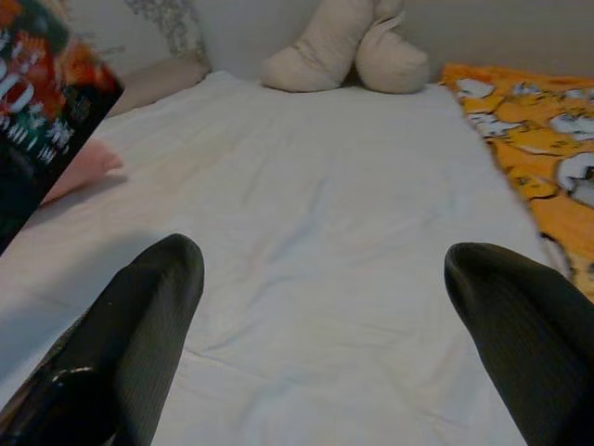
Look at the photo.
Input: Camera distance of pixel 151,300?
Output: Its depth is about 6.8 cm.
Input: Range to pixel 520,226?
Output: It's about 44.2 cm away.
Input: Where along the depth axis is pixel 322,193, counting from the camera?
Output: Depth: 51.7 cm.
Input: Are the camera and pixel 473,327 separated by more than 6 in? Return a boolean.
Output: false
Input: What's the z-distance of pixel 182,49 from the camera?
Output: I'd say 111.1 cm.
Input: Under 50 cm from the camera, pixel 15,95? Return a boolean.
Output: true
